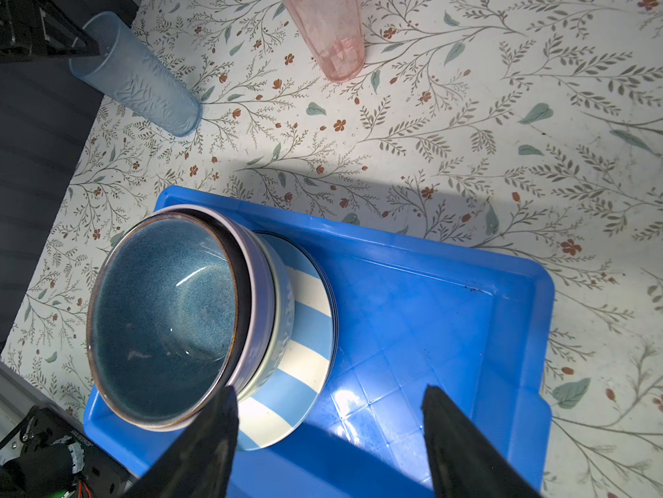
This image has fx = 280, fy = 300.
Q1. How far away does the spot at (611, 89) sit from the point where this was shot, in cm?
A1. 27.1 centimeters from the camera.

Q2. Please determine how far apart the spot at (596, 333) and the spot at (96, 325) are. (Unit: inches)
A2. I get 16.3 inches.

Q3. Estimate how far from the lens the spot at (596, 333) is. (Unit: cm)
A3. Close to 24.2 centimeters.

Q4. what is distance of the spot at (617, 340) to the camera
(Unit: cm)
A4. 23.7 centimeters or so.

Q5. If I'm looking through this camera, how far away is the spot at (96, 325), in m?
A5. The depth is 0.223 meters.

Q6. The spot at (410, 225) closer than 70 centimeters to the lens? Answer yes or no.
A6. yes

